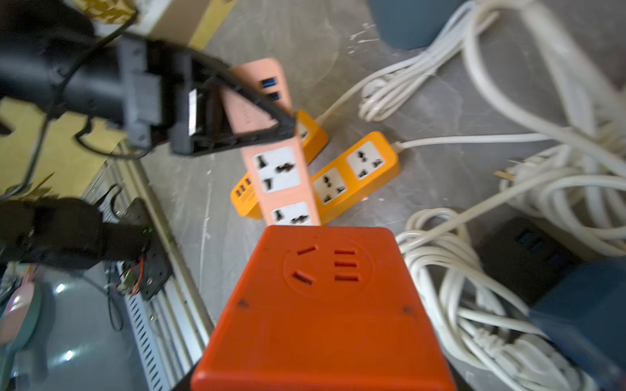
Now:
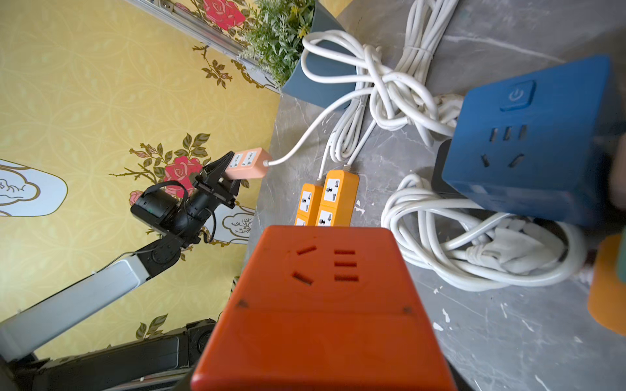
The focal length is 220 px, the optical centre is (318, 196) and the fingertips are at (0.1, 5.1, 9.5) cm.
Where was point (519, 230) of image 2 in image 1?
[547, 355]
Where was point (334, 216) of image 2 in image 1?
[349, 193]
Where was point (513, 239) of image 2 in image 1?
[543, 365]
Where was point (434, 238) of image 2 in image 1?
[456, 304]
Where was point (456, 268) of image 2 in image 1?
[459, 337]
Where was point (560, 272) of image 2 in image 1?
out of view
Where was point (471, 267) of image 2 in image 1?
[471, 344]
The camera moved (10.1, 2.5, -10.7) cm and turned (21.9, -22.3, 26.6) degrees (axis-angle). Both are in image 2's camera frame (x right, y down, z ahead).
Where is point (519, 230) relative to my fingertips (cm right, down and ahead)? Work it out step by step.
In image 1: (547, 355)
Lens distortion: small
With the camera's turn undone = (547, 355) rotated by (-21.9, 22.3, -26.6) degrees = (1640, 489)
Parallax in x = 1640 - 519 = 1121 px
Pixels from centre = 1640 - 318 = 1322 px
Depth = (focal length * move right - pixels from centre * move ahead) / parallax = (220 * 10.1 - 1322 * (-10.7)) / 1121 = (2222 - (-14145.4)) / 1121 = 16367.4 / 1121 = 14.6 cm
Right of the camera ≈ 13.4 cm
Down from the camera ≈ 2.1 cm
From the fingertips = (right, down, depth) - fingertips = (13.4, 2.1, 14.6) - (0.1, 5.1, 9.5) = (13.3, -3.0, 5.1) cm
Between the fingers? no
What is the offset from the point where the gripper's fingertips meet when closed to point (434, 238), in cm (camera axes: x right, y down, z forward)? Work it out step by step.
In image 1: (456, 304)
Lens distortion: small
With the camera's turn undone = (456, 304) rotated by (-21.9, 22.3, -26.6) degrees = (845, 363)
Parallax in x = 845 - 434 = 411 px
Pixels from centre = 845 - 318 = 527 px
Depth = (focal length * move right - pixels from centre * move ahead) / parallax = (220 * 10.1 - 527 * (-10.7)) / 411 = (2222 - (-5638.9)) / 411 = 7860.9 / 411 = 19.1 cm
Right of the camera ≈ 10.0 cm
Down from the camera ≈ 3.4 cm
From the fingertips = (right, down, depth) - fingertips = (10.0, 3.4, 19.1) - (0.1, 5.1, 9.5) = (9.9, -1.7, 9.6) cm
Between the fingers? no
